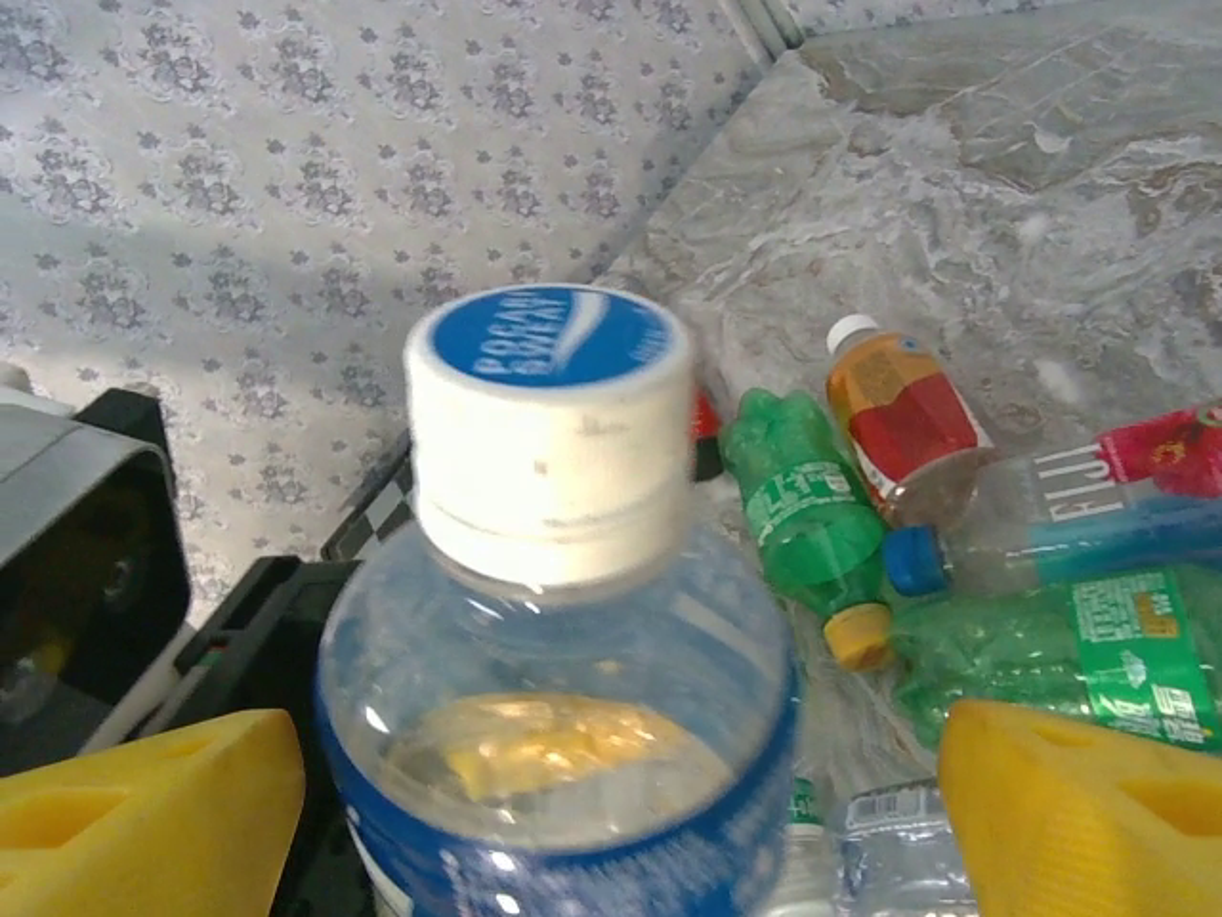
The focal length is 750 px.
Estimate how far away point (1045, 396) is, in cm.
36.6
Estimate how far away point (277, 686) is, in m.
0.15
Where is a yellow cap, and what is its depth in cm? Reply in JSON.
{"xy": [860, 631], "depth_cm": 31.6}
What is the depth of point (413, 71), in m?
0.61
